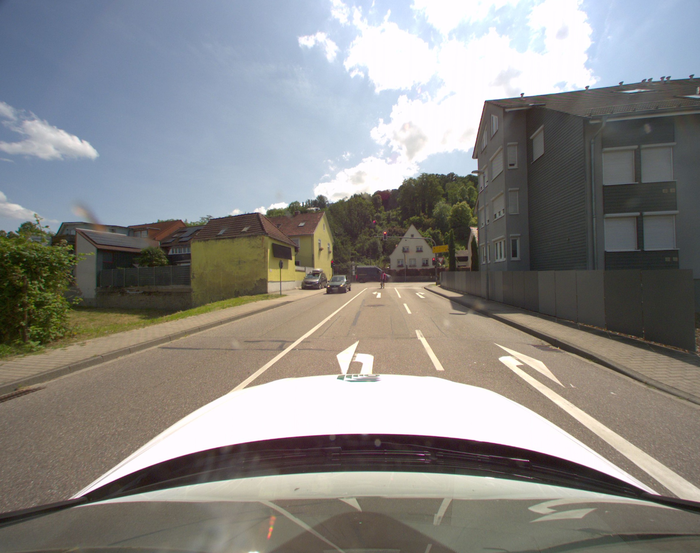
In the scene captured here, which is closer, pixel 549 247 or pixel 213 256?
pixel 549 247

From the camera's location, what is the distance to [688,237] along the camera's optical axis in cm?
1009

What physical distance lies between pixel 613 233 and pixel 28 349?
17.8 metres

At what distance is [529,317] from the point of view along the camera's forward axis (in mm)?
8317

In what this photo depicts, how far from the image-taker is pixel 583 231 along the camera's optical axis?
1082 centimetres

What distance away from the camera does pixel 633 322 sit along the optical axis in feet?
18.3

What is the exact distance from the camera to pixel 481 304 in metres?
11.5

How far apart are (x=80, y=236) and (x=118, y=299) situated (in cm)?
1083

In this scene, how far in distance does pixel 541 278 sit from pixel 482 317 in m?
2.30

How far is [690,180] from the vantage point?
10088 millimetres

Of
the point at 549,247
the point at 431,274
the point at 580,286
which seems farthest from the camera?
the point at 431,274

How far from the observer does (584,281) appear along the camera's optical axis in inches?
271

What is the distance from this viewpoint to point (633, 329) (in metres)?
5.57

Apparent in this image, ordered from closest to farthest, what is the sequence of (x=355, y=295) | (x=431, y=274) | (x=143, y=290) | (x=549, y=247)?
(x=549, y=247) < (x=355, y=295) < (x=143, y=290) < (x=431, y=274)

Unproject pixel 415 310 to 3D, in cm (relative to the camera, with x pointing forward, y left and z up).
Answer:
(1100, -255, -146)

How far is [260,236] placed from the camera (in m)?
20.7

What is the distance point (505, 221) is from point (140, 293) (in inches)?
1281

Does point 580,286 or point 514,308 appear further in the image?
point 514,308

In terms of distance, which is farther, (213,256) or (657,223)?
(213,256)

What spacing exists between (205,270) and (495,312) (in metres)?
22.5

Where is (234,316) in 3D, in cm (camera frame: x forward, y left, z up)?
(922, 426, -145)

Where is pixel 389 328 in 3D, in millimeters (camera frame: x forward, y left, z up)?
(7372, -965, -1490)

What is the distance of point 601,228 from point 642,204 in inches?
65.9
